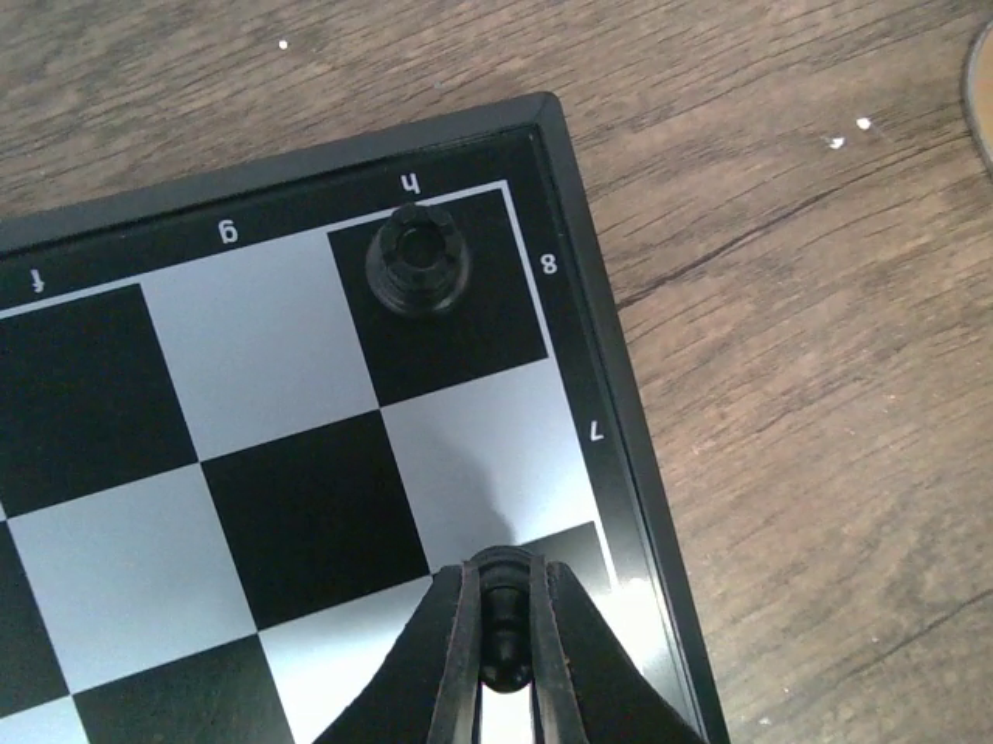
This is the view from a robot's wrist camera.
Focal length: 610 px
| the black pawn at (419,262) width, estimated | 0.7 inches |
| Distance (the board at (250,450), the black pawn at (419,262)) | 1.7 inches |
